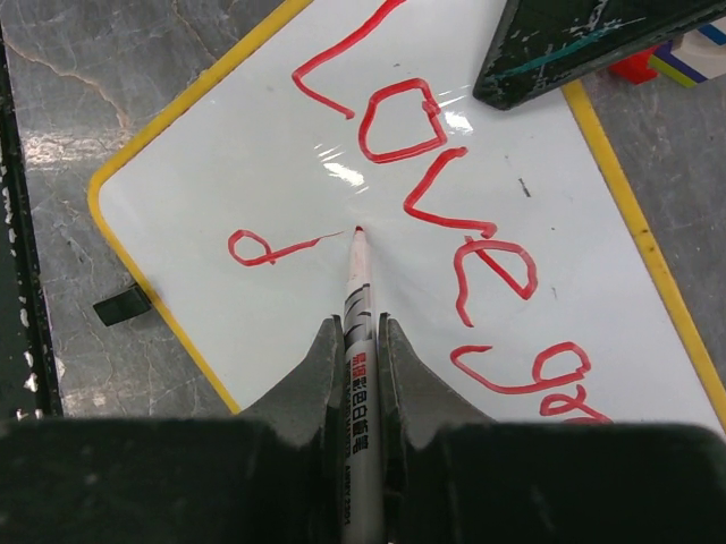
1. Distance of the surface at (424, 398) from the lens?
about 3.3 in
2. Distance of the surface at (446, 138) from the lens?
about 7.0 in
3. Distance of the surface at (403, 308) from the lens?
about 8.1 in
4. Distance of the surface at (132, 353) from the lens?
about 10.4 in
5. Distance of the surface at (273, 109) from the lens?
about 7.7 in
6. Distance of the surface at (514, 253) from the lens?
about 7.2 in
